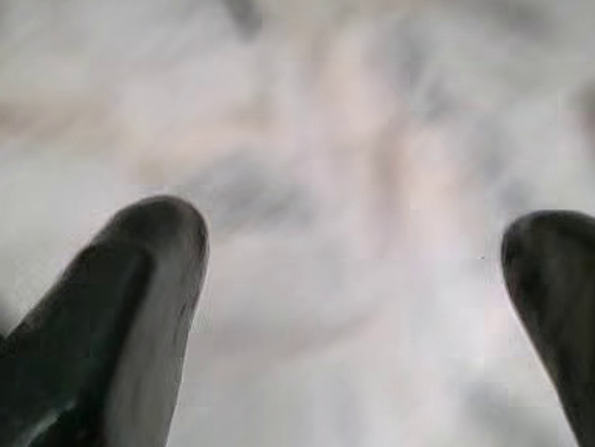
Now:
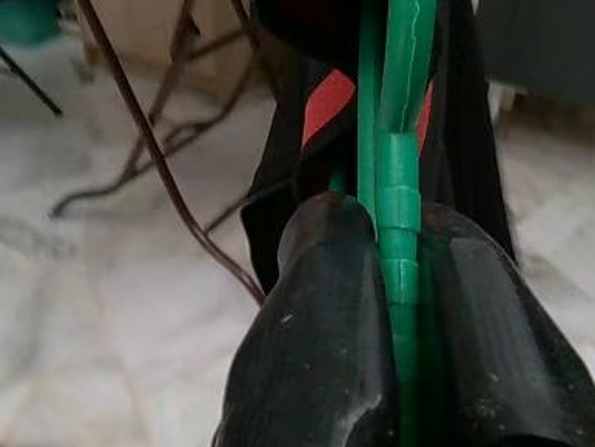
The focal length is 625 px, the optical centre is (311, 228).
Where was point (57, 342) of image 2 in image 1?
[11, 29]
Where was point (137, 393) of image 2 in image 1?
[95, 85]
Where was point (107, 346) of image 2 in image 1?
[63, 37]
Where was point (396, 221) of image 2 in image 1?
moved
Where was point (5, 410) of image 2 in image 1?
out of view
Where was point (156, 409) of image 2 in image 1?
[114, 101]
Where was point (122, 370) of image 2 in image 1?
[80, 62]
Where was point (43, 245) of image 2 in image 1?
out of view
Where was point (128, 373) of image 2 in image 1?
[86, 65]
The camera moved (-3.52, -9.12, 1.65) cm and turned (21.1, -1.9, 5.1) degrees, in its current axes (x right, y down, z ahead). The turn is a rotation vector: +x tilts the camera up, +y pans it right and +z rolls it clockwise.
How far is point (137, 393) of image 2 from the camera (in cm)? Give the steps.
In image 1: (95, 85)
Lens distortion: small
Corrected for the turn = (95, 85) rotated by (-21.1, 1.9, -5.1) degrees = (119, 337)
Shift in y = 337 - 393 = -56 px
Pixels from centre = 337 - 228 = 109 px
Depth = (focal length * move down - pixels from centre * move ahead) / shift = (625 * (-9.12) - 109 * 1.65) / (-56) = (-5700 - 179.85) / (-56) = -5879.85 / (-56) = 105.0 cm
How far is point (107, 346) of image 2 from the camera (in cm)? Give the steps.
In image 1: (63, 37)
Lens distortion: small
Corrected for the turn = (63, 37) rotated by (-21.1, 1.9, -5.1) degrees = (90, 294)
Shift in y = 294 - 346 = -52 px
Pixels from centre = 294 - 228 = 66 px
Depth = (focal length * move down - pixels from centre * move ahead) / shift = (625 * (-9.12) - 66 * 1.65) / (-52) = (-5700 - 108.9) / (-52) = -5808.9 / (-52) = 111.7 cm
